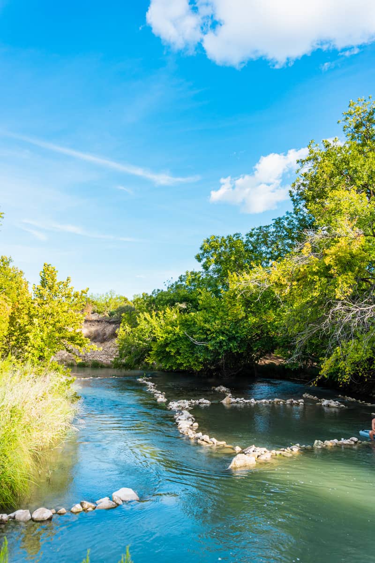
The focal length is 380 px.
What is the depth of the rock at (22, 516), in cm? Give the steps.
Edge pixels: (14, 515), (31, 515)
Actual size: about 29.5 cm
Size in pixels = 31 - 14 = 17 px
Depth = focal length * actual size / size in pixels = 380 * 29.5 / 17 = 659.4 cm
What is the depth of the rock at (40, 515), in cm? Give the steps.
Edge pixels: (31, 515), (52, 514)
Actual size: about 37.5 cm
Size in pixels = sqrt((52 - 31)^2 + (515 - 514)^2) = 21 px
Depth = focal length * actual size / size in pixels = 380 * 37.5 / 21 = 678.6 cm
